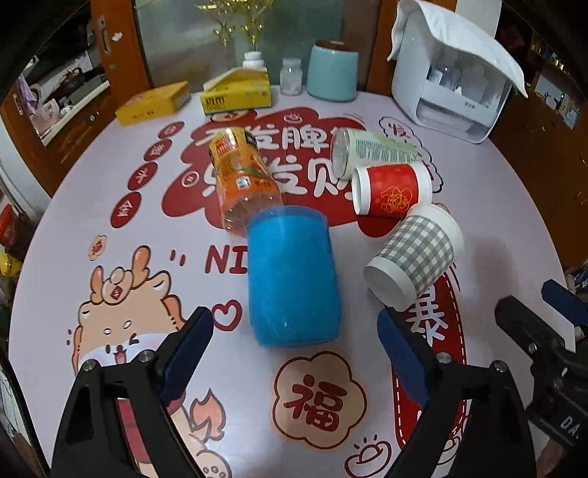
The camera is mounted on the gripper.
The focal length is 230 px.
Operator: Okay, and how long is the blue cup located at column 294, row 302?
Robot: 10.3 centimetres.
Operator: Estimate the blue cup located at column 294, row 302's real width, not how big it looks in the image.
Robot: 6.5 centimetres.
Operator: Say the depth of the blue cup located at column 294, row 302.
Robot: 14.6 centimetres.
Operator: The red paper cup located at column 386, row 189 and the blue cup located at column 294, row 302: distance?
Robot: 14.3 centimetres.
